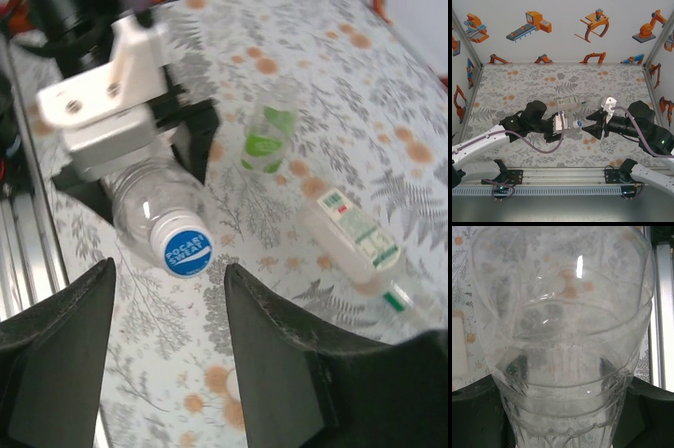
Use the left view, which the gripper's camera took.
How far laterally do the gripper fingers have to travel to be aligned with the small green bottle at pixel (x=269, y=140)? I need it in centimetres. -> right 12.4
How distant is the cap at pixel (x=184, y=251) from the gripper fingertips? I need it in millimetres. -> 32
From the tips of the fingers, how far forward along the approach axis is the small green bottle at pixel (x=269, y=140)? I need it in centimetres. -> 30.3
